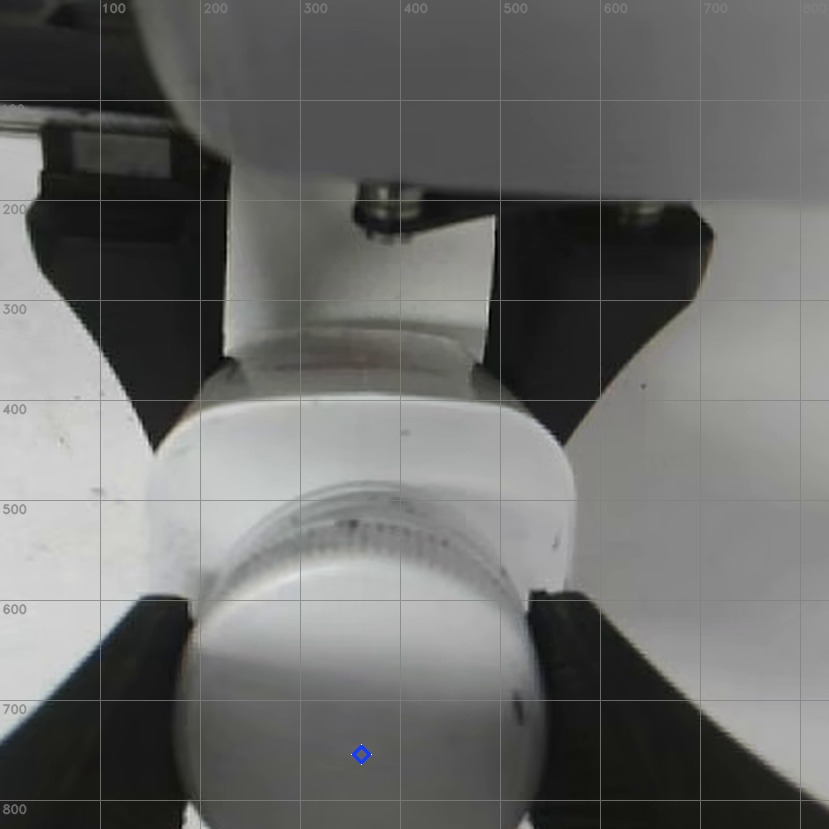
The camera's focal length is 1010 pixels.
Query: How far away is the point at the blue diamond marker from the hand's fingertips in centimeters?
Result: 1.9
